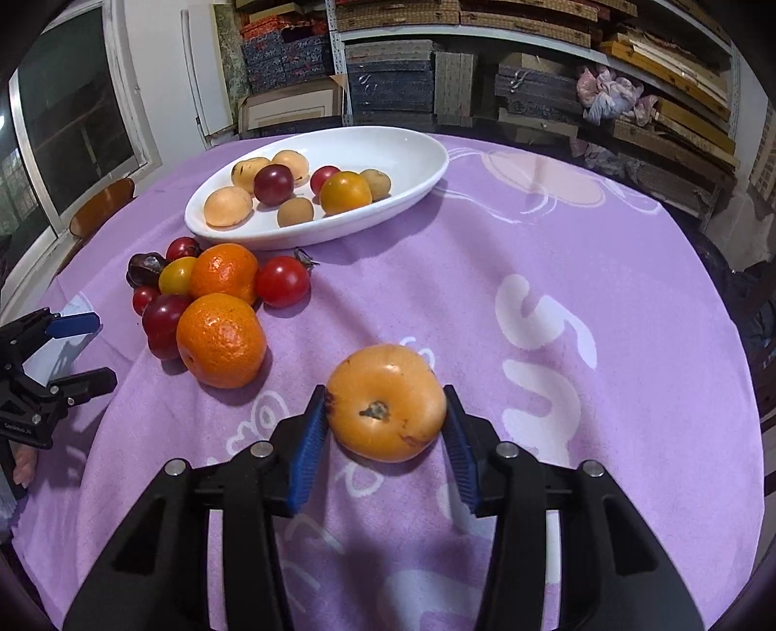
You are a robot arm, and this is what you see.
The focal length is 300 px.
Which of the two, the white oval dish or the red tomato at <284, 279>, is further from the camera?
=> The white oval dish
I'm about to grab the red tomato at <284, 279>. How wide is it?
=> About 1.2 inches
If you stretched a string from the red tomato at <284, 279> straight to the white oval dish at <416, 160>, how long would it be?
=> About 7.9 inches
